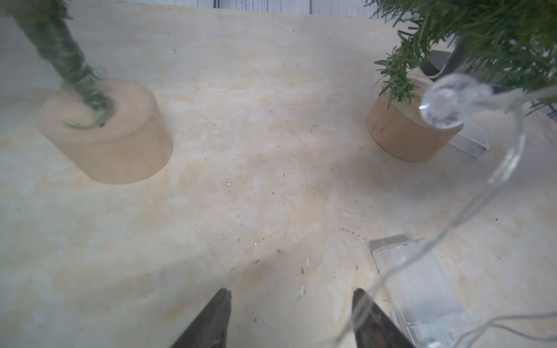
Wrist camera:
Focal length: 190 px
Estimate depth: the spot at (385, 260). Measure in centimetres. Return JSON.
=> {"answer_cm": 18.3}
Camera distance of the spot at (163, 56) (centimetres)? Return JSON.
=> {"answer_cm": 27.6}
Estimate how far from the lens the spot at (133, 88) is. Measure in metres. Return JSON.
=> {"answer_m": 0.162}
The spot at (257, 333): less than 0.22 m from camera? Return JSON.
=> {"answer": true}
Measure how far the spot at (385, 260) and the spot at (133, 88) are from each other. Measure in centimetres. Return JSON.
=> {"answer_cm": 26.2}
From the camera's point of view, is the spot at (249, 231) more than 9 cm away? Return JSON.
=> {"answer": true}
